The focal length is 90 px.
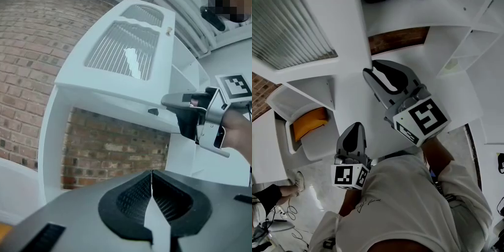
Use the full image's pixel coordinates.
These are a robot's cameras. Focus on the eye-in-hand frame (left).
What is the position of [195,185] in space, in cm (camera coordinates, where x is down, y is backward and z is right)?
(5.1, -5.4, 5.4)

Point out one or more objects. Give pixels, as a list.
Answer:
- door [121, 56]

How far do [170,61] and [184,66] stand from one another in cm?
66.6

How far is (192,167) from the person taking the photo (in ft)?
1.477

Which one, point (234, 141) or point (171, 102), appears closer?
point (234, 141)

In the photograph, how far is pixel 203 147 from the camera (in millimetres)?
116

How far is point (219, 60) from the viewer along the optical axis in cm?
71.1

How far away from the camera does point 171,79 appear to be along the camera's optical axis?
50.8 centimetres

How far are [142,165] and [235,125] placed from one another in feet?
2.195

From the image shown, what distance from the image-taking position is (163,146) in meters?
0.763

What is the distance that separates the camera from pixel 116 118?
57.0 centimetres

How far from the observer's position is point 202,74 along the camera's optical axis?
62.2 centimetres

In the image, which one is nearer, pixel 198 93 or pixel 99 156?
pixel 198 93

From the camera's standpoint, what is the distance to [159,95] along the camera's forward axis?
211mm

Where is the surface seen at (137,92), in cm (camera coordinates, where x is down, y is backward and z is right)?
(-8.1, -21.1, 2.6)

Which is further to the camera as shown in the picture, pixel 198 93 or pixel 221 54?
pixel 221 54

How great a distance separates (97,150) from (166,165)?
0.527m

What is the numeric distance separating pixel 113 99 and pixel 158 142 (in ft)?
1.984
